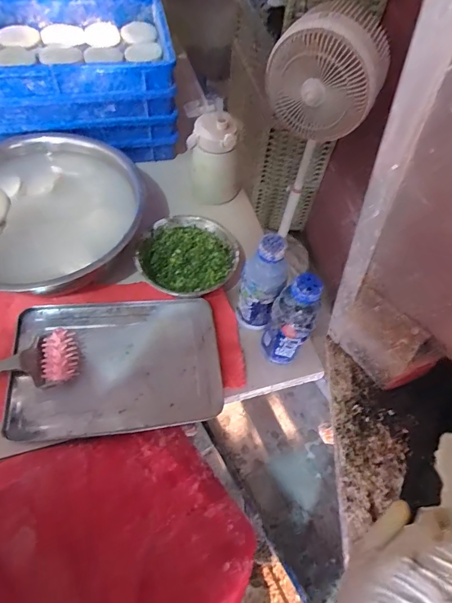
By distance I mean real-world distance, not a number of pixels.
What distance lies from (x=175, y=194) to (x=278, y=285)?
44.9 centimetres

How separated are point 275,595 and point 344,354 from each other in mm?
975

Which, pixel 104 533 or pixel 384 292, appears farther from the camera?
pixel 104 533

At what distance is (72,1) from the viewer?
2.714 feet

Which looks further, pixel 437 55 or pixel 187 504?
pixel 187 504

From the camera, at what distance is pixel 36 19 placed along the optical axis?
834 millimetres

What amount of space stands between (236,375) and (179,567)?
281mm

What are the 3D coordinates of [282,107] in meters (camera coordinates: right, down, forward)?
(0.136, -0.468, 0.878)

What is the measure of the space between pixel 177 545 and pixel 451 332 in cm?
45.6

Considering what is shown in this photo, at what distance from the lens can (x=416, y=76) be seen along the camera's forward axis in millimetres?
231

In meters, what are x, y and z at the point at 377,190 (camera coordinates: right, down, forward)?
(0.130, -0.096, 0.313)

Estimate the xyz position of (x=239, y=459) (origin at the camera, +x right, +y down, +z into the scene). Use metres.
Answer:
(0.031, 0.358, 0.812)

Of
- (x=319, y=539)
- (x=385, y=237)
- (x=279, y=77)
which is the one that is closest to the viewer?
(x=385, y=237)

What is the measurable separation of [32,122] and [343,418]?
821 millimetres

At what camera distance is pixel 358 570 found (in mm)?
323

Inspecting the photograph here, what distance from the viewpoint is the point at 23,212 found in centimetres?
69.8

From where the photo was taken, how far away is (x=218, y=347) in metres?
0.638

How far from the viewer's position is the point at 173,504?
545 millimetres

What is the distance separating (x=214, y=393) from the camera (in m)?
0.589

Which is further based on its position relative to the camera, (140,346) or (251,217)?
(251,217)

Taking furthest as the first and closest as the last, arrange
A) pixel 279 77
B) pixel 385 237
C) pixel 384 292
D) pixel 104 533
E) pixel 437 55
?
pixel 279 77 → pixel 104 533 → pixel 384 292 → pixel 385 237 → pixel 437 55

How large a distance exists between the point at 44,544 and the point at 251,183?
1352 mm

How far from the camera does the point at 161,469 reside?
0.572m
